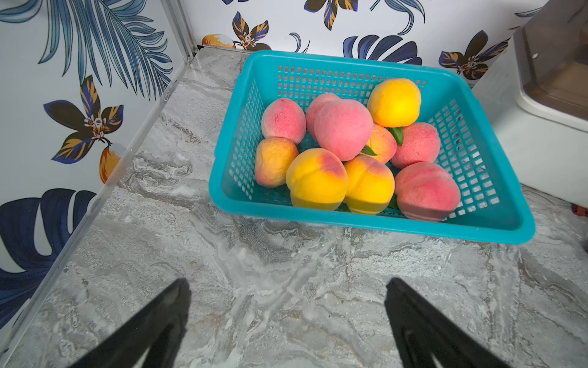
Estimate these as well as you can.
depth at the teal basket near (381,227)	8.3in.
depth at point (91,203)	12.8in.
depth at point (239,143)	11.0in.
depth at point (503,192)	9.6in.
depth at point (236,335)	9.7in.
depth at point (349,161)	11.5in.
camera depth of point (426,72)	13.1in.
viewer distance to point (88,297)	10.2in.
